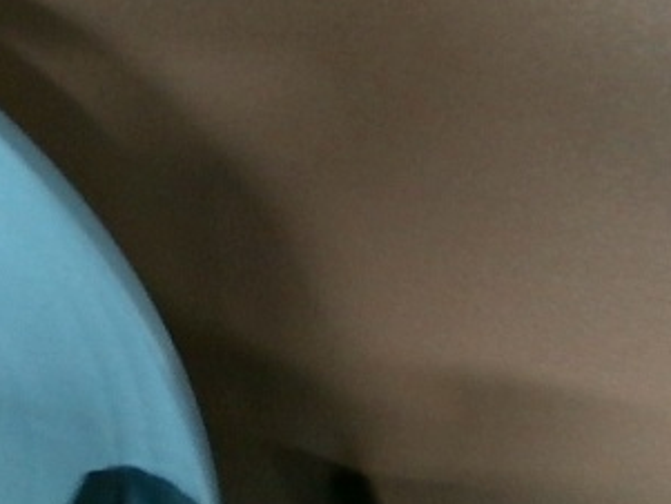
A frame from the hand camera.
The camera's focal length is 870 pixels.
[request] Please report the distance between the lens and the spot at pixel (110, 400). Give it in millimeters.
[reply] 145 millimeters
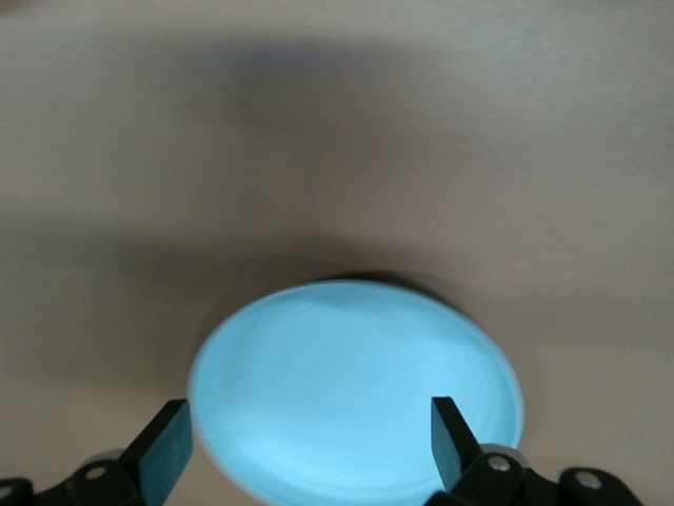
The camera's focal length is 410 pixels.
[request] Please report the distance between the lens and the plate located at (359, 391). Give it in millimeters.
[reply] 262 millimeters
